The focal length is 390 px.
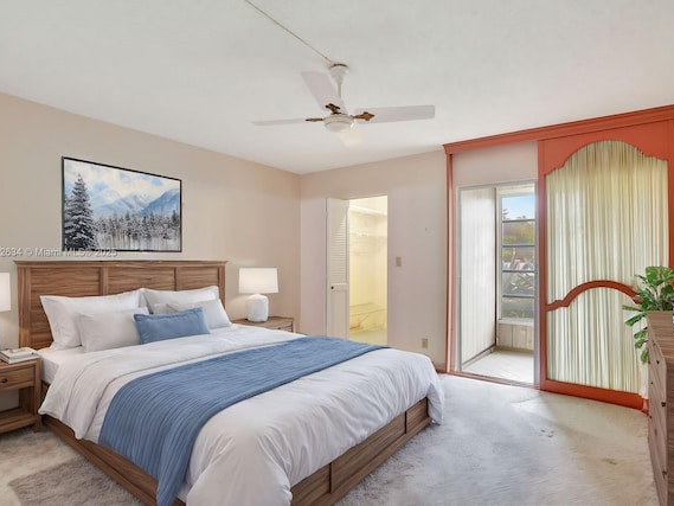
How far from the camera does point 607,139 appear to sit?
343 centimetres

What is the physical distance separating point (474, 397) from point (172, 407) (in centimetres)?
270

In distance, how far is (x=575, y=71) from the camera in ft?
8.41

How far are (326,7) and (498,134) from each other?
2567 millimetres

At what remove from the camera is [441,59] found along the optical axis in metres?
2.45

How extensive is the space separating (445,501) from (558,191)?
2.93 metres

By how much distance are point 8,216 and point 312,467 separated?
300cm

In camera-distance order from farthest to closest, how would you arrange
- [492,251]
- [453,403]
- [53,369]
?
[492,251], [453,403], [53,369]

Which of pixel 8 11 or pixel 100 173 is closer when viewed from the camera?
pixel 8 11

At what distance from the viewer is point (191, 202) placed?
432 centimetres

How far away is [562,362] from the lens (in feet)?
12.0

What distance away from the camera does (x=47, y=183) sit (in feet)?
10.8

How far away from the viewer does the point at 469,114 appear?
11.0ft

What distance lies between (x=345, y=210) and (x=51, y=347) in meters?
3.51

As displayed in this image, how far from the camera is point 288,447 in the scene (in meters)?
1.74

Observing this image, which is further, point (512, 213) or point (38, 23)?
point (512, 213)

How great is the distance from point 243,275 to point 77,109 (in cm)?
222

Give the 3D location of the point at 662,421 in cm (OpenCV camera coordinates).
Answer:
(152, 78, 178)

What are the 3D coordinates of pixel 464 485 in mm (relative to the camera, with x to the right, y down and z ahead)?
(735, 1329, 2225)

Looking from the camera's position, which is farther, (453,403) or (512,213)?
(512,213)

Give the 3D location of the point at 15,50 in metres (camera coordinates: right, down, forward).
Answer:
(-1.94, -1.23, 2.44)

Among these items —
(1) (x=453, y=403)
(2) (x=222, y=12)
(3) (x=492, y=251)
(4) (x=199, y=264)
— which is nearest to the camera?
(2) (x=222, y=12)

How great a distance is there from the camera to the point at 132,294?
141 inches
